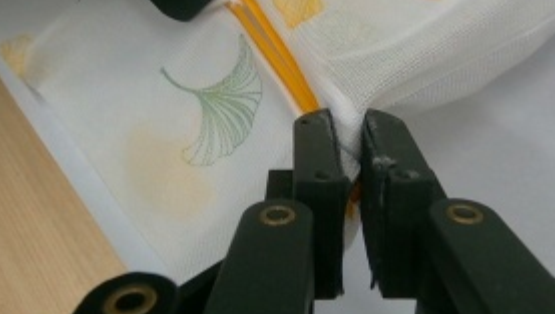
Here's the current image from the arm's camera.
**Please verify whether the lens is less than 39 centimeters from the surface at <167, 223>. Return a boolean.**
true

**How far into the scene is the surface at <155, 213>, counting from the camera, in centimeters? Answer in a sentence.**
In this image, the depth of the surface at <155, 213> is roughly 18.4 centimeters.

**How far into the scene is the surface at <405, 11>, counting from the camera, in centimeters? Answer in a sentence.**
Along the camera's viewing axis, the surface at <405, 11> is 15.9 centimeters out.

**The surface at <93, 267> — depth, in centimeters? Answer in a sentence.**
Along the camera's viewing axis, the surface at <93, 267> is 18.7 centimeters out.

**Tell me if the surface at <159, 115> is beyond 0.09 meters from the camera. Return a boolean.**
true

